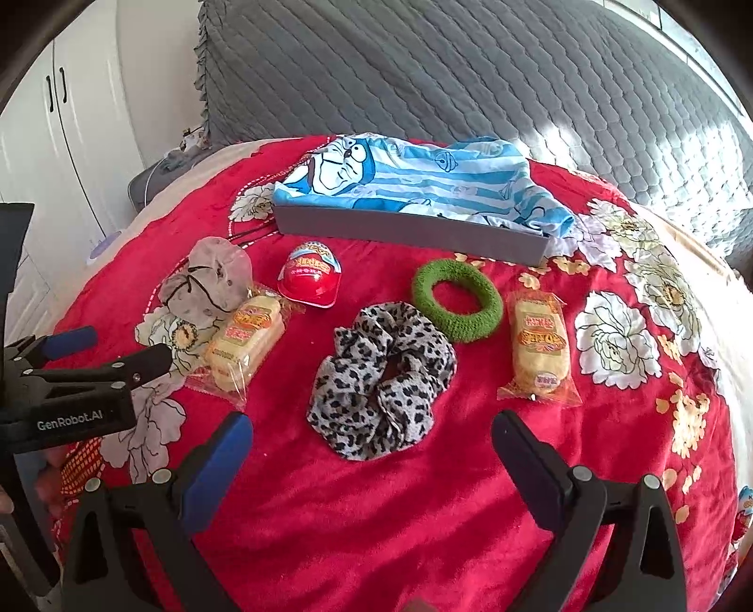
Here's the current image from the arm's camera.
[request] What distance separates the red flowered blanket at (400, 509) from the camera?
[reply] It's about 14 cm away.
[request] Where in the image can you see a leopard scrunchie?
[reply] (383, 382)
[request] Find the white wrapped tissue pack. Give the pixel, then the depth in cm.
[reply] No white wrapped tissue pack in view, so I can't say.
[request] Locate a beige sheer scrunchie with one point.
[reply] (209, 279)
[request] Width across the red egg-shaped candy, please.
[reply] Roughly 5 cm.
